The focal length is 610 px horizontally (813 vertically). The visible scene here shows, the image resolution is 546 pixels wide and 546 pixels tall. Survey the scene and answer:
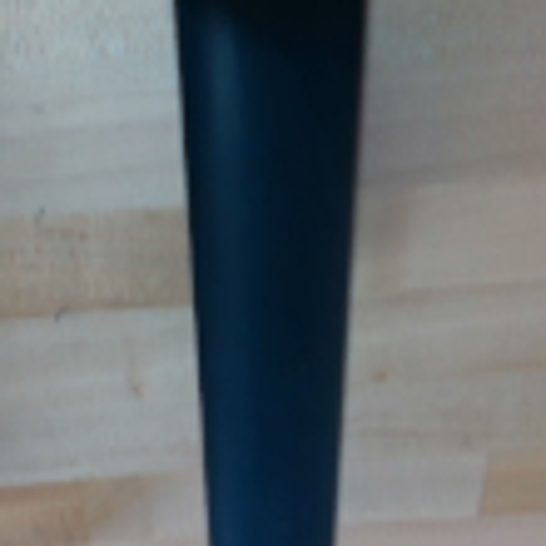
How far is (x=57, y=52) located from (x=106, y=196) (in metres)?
0.042

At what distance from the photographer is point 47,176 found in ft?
0.723

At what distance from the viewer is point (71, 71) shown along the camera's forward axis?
0.204 metres

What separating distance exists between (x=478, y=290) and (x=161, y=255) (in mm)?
127

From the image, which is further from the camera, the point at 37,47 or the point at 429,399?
the point at 429,399

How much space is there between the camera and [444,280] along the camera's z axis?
0.811 feet

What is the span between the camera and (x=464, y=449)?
29.0cm

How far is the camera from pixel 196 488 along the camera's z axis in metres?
0.294

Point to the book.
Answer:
(270,265)

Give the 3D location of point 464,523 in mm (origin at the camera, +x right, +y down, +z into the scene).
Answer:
(95, 93, 313)

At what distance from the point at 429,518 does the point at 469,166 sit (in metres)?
0.148

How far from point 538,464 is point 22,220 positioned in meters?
0.242

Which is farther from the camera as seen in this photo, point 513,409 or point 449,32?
point 513,409

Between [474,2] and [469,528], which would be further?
[469,528]

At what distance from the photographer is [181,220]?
0.231 metres

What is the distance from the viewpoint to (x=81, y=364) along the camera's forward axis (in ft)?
0.848

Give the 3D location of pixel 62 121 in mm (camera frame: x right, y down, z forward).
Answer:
(-73, -40, 212)

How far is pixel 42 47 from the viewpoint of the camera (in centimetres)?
20.0
